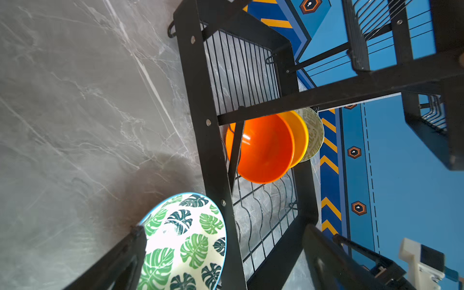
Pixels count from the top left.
How much more forward travel do the fingers need to be level with the orange bowl located at (268, 141), in centimetres? Digits only.
=> 18
would 4 cm of forward travel leave the gripper short of the grey-green patterned bowl located at (184, 227)
(Y/N)
=> Y.
hmm, the grey-green patterned bowl located at (184, 227)... left of my hand or right?
=> left
left or right for the orange bowl located at (268, 141)
=> right
